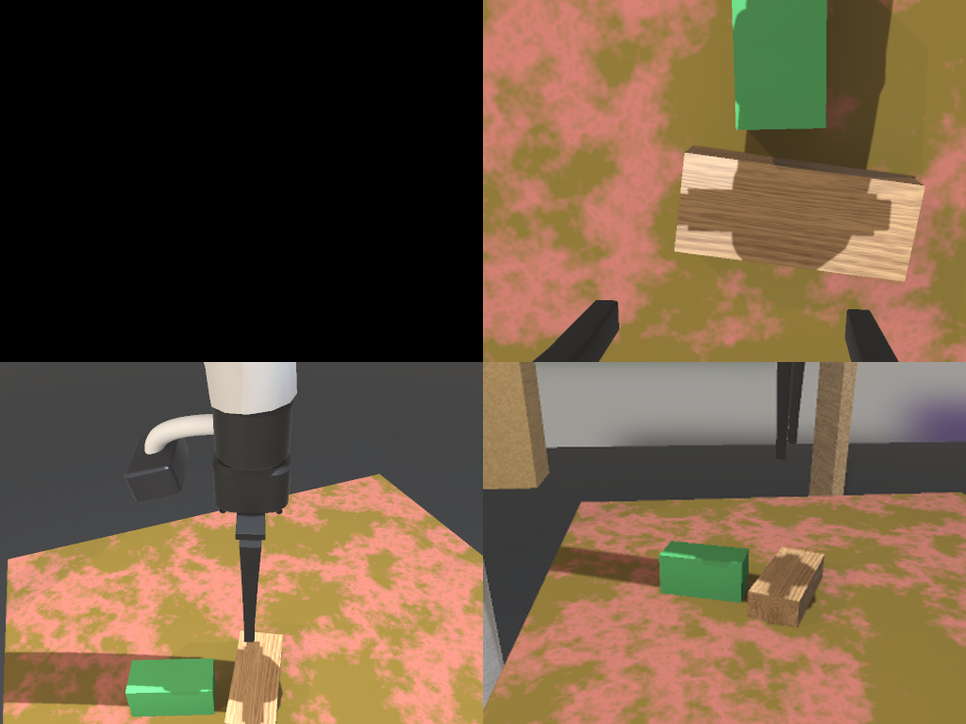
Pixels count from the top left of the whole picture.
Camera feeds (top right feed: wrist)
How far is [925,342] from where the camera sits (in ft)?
1.07

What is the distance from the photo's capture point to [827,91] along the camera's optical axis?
30.4 cm

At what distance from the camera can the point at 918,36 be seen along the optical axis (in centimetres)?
29.5

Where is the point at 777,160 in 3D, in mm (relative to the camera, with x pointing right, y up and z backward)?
(30, 12, -301)

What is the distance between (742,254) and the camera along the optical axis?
29.2 cm

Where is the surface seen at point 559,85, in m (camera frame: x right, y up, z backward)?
(-0.093, 0.054, -0.315)

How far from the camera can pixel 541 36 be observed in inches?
12.22

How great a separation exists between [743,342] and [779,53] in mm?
183

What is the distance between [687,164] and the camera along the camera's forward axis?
0.935ft

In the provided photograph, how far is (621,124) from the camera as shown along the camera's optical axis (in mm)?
316

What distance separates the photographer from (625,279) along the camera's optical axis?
333 mm
